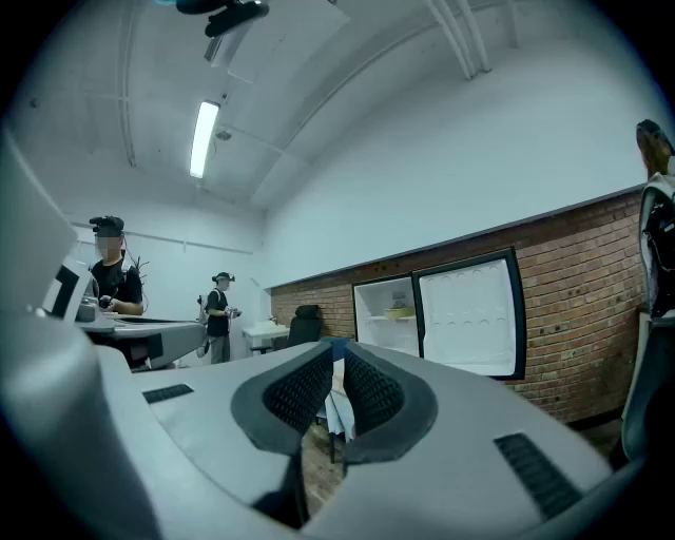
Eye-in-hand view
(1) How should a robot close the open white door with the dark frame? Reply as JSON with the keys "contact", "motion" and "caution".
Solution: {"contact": "outer edge of the door, away from the hinge", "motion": "push slowly along the arc of the hinge", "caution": "check that nothing is in the way before it shuts"}
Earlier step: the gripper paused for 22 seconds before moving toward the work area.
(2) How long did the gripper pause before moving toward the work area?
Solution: It paused for 22 seconds.
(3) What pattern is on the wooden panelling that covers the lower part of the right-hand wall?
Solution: The lower part of that wall is covered in reddish-brown brick, not wooden panelling.
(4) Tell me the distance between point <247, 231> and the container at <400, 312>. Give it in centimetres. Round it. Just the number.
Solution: 319
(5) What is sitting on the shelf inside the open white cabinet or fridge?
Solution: A yellowish, bowl-like object
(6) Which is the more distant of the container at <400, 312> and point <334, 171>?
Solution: point <334, 171>
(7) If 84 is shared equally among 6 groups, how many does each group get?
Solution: Each group gets 14.
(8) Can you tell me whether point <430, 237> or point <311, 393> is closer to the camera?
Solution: point <311, 393>
